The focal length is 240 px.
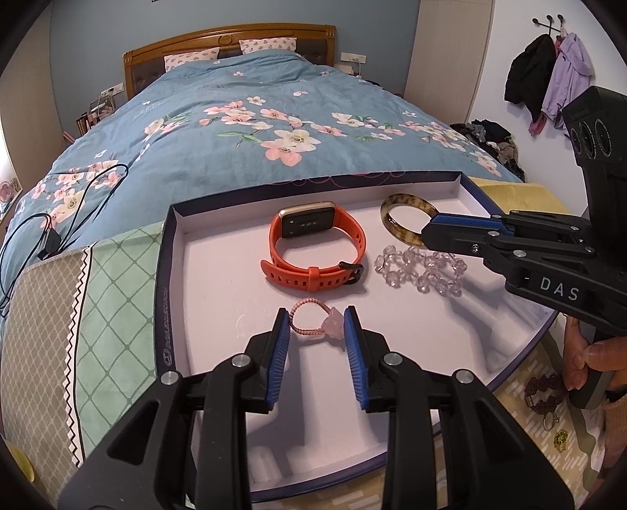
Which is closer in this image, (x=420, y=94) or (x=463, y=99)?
(x=463, y=99)

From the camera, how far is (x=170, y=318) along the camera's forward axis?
0.112m

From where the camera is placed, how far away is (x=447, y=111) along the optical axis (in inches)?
63.17

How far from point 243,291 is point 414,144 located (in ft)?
1.967

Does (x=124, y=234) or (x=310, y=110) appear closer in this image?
(x=124, y=234)

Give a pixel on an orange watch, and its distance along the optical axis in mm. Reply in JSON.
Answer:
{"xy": [314, 275], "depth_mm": 139}

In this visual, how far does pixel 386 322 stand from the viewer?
14.2 cm

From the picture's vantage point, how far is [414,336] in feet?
0.449

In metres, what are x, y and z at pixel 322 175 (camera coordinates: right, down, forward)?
(0.010, -0.126, 0.380)

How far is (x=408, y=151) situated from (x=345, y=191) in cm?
40.8

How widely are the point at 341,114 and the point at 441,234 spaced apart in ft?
2.363

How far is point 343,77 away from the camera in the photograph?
118.0 cm

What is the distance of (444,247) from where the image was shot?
5.20 inches

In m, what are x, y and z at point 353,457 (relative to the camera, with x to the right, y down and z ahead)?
(0.019, 0.103, 0.088)

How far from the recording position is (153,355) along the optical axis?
0.112 metres

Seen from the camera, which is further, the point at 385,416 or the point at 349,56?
the point at 349,56

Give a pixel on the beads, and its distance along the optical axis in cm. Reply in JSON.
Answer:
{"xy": [419, 271], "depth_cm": 17.0}

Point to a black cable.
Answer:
(50, 244)

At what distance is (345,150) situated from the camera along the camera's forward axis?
1.453 feet

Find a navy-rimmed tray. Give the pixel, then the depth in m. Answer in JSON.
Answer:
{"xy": [165, 275], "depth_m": 0.123}

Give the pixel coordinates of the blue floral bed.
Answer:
(274, 118)

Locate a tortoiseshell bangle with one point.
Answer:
(396, 204)

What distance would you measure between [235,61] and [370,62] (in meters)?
1.296
